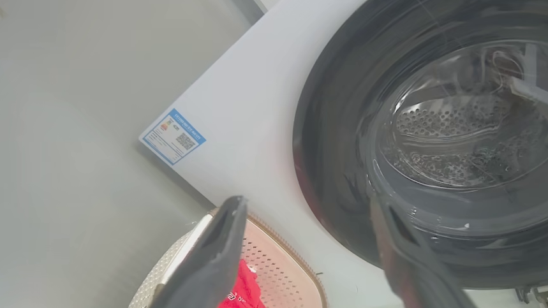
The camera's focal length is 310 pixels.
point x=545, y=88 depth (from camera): 332mm
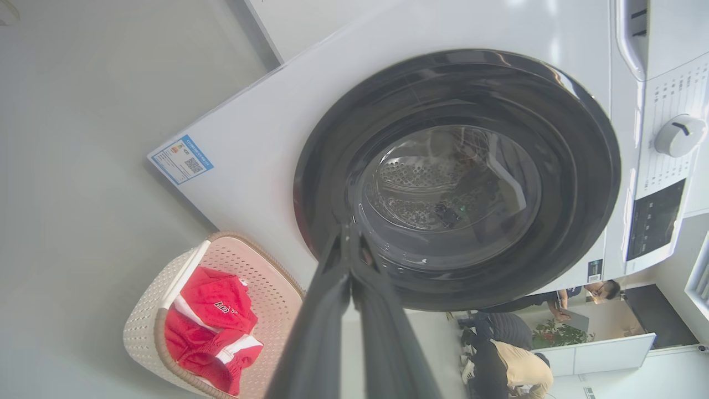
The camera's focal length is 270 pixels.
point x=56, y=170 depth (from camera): 406mm
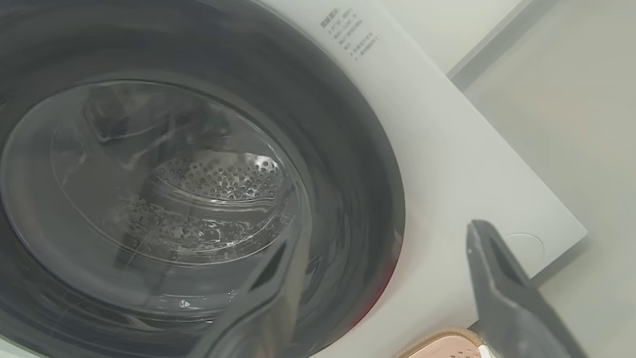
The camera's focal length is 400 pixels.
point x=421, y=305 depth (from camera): 502mm
